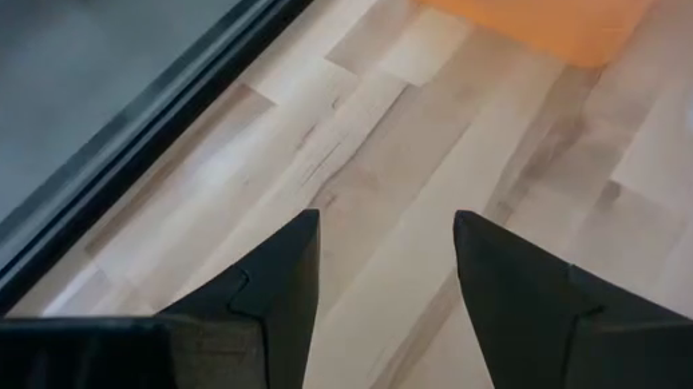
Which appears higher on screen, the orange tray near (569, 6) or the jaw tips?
The orange tray near (569, 6)
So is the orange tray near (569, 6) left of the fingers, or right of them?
Right
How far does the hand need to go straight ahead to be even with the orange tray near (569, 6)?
17.6 cm
